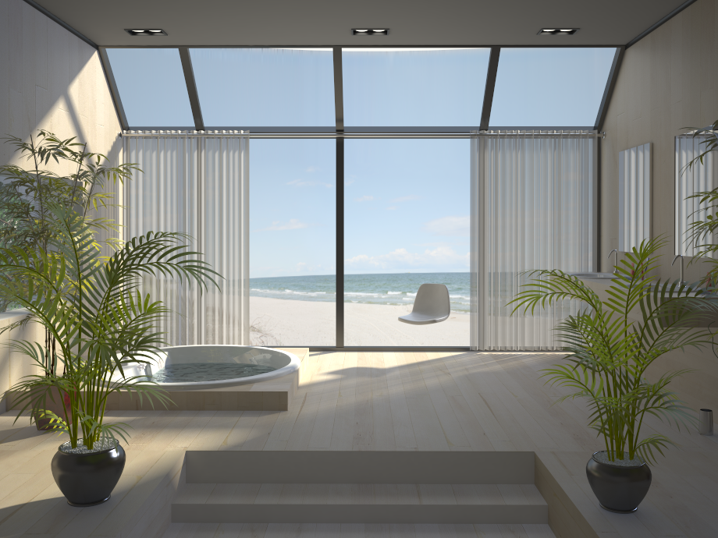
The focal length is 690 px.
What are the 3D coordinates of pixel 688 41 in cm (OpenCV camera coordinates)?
(229, -158, 471)

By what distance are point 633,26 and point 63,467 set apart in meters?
4.93

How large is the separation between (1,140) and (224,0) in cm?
173

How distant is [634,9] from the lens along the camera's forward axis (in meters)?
4.88

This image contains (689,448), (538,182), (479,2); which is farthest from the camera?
(538,182)

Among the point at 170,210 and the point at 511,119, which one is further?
the point at 511,119

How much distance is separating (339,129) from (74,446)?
4250 millimetres

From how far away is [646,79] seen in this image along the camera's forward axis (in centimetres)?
543

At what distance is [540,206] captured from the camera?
21.2 ft

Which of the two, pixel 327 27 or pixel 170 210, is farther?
pixel 170 210

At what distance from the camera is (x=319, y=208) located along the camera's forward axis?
16.8 meters

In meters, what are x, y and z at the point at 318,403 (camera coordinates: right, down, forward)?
(-0.27, 0.90, 4.68)

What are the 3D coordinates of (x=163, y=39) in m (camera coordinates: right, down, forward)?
(-1.63, -1.92, 5.67)

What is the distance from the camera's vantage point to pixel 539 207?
6447 mm

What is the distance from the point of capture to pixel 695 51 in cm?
461

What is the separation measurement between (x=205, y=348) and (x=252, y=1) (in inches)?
115

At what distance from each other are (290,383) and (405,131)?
2.91 metres

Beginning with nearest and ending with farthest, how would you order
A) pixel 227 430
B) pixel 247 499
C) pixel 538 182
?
1. pixel 247 499
2. pixel 227 430
3. pixel 538 182

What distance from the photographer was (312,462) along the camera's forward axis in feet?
12.1

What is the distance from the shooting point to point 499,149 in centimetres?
642

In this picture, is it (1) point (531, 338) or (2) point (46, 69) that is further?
(1) point (531, 338)

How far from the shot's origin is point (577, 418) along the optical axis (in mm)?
4317

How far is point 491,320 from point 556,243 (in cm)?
96
